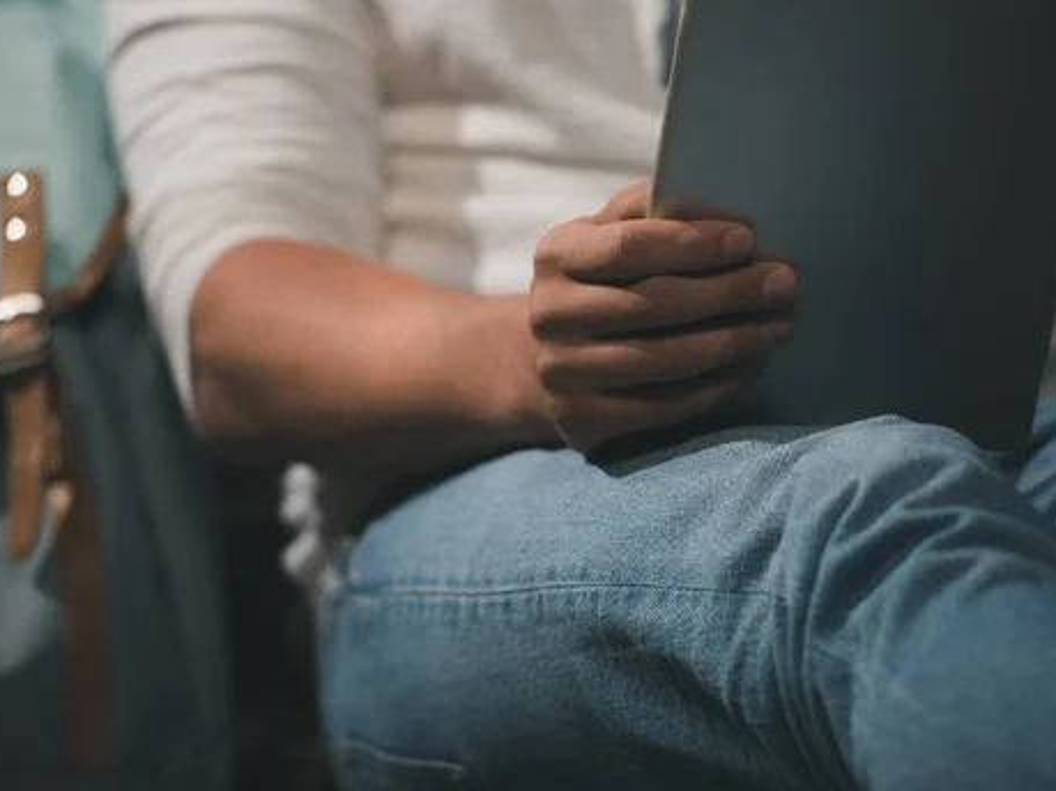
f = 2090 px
- checking depth order, the digital tablet at (896, 157) or the leather backpack strap at (47, 467) nearer the camera?
- The digital tablet
